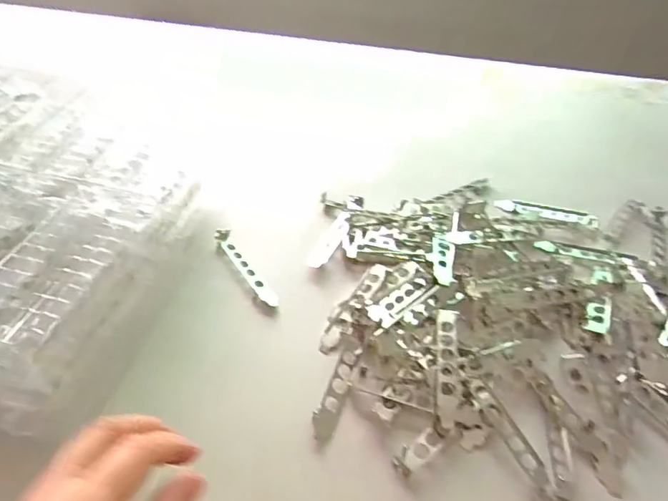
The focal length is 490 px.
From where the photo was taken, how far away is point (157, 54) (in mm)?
1019

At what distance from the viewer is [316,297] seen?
51.8 cm

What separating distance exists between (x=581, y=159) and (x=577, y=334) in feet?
1.660

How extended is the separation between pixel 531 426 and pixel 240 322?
287mm

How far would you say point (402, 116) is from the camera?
0.995m

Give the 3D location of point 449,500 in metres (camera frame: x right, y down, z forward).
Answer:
(0.091, 0.196, 0.384)

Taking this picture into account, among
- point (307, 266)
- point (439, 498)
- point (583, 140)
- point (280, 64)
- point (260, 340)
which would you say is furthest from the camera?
point (280, 64)

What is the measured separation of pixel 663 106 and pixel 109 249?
874mm

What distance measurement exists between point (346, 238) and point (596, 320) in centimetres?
27.2

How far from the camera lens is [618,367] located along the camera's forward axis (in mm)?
458

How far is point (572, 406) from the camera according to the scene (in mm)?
442

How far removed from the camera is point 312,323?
0.500 meters

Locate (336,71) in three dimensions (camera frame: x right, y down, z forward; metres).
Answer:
(0.004, -0.376, 1.031)

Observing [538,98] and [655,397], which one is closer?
[655,397]

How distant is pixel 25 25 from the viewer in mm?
910

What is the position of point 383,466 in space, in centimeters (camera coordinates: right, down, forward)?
(4.1, 17.8, 40.3)

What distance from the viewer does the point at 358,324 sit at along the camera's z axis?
485 millimetres

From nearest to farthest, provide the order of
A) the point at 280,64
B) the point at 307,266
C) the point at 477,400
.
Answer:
the point at 477,400
the point at 307,266
the point at 280,64

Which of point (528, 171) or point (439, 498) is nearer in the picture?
point (439, 498)

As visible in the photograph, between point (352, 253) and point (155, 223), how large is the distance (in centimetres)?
20.8

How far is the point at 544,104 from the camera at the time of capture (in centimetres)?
87.8

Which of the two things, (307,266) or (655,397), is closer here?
(655,397)

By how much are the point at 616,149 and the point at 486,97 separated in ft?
0.804
